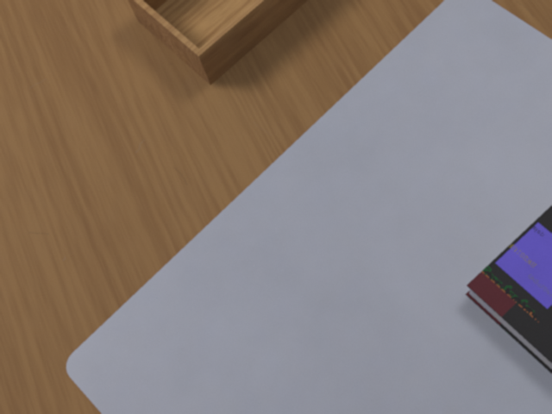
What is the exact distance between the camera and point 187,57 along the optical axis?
2.232 ft

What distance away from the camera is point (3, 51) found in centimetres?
73.4

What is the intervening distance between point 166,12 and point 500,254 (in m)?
0.34

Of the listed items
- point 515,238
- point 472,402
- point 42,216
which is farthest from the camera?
point 42,216

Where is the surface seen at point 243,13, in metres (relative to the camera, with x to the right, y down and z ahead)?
(-0.024, -0.146, 0.661)

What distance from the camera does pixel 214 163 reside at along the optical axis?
0.66 meters

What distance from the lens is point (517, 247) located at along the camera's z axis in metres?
0.57

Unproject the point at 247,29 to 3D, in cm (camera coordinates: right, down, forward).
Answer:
(-2.2, -13.6, 67.4)

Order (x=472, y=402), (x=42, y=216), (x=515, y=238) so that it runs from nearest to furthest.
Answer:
(x=472, y=402), (x=515, y=238), (x=42, y=216)

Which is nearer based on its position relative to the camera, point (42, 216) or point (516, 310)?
point (516, 310)

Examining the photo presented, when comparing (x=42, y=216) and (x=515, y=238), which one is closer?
(x=515, y=238)

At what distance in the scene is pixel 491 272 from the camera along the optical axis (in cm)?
57.0

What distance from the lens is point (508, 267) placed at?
0.57 metres

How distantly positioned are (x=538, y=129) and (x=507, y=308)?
0.14 meters

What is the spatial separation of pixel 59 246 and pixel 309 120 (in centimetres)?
20.9

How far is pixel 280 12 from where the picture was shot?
2.265 feet

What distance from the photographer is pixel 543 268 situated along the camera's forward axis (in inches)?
22.25

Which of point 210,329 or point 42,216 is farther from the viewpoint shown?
point 42,216

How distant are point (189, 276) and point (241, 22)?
7.71 inches

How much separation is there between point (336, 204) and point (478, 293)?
12.2cm

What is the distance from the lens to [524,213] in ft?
1.98

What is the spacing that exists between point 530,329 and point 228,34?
1.000 feet

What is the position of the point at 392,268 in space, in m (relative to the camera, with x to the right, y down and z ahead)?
(0.080, 0.042, 0.601)
